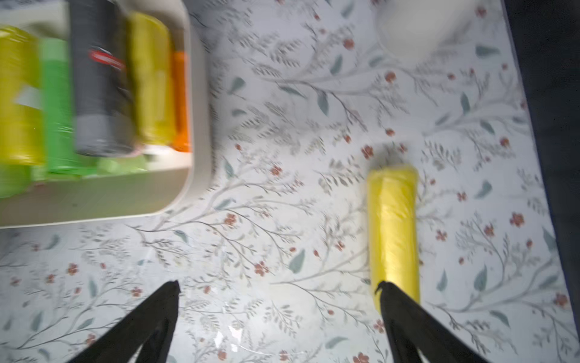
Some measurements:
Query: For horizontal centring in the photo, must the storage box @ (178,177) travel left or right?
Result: right
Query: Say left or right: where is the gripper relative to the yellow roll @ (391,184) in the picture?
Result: left
